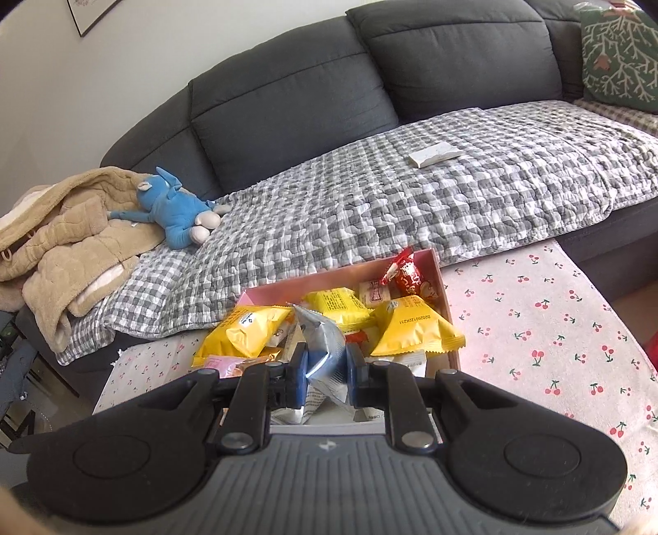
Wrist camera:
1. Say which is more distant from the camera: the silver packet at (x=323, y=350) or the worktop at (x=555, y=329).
the worktop
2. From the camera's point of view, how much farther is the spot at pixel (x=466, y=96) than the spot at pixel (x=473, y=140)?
around 0.180 metres
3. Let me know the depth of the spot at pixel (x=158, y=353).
around 0.471 metres
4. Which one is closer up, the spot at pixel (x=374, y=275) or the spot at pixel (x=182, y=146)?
the spot at pixel (x=374, y=275)
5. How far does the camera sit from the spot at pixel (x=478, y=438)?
around 0.052 metres
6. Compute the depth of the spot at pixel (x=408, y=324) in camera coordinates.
around 0.229 metres
